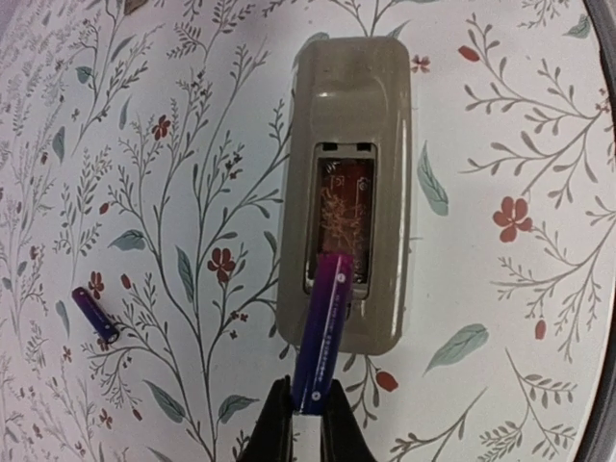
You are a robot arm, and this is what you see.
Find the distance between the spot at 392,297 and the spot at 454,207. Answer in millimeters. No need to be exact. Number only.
47
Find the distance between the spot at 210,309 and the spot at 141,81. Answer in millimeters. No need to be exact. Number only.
150
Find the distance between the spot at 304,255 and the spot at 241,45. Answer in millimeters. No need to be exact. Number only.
124
